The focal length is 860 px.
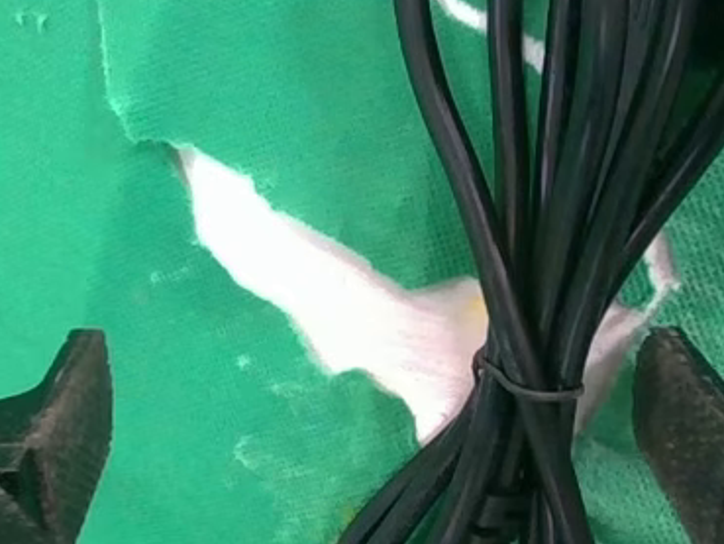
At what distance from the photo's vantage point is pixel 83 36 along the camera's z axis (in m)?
0.198

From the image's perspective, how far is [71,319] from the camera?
0.704ft

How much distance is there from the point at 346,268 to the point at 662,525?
0.274 feet

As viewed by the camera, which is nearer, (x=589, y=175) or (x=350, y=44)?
(x=589, y=175)

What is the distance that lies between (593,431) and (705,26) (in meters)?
0.080

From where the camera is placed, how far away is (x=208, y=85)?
0.622 ft

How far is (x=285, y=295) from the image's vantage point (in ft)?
0.632

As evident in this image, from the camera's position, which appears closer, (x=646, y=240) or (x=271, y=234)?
(x=646, y=240)

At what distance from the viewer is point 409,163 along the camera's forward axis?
178 mm

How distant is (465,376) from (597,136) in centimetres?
6.3

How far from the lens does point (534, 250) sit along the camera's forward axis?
0.488ft

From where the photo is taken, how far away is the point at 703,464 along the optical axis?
0.133m

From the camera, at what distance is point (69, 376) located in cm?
13.9

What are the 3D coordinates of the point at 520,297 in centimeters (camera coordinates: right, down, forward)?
(2.7, 0.5, 14.9)

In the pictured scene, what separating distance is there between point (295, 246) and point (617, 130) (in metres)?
0.078

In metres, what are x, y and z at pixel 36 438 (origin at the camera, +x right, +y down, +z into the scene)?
(-0.047, 0.024, 0.121)

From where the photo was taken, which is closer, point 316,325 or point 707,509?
point 707,509

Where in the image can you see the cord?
(528, 226)
